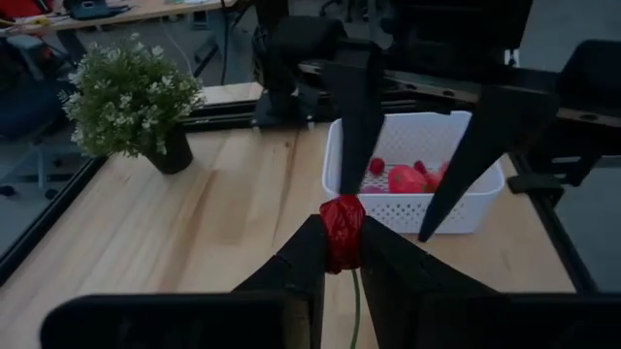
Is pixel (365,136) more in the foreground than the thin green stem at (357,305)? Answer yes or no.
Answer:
Yes.
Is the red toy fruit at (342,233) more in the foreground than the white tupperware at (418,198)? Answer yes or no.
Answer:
Yes.
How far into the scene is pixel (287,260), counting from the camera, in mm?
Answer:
About 72 millimeters from the camera.
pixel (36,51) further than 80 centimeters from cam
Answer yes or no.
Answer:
Yes.
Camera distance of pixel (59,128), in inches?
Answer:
It's 90.1 inches away.
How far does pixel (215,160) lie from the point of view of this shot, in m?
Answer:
Roughly 0.570 meters.
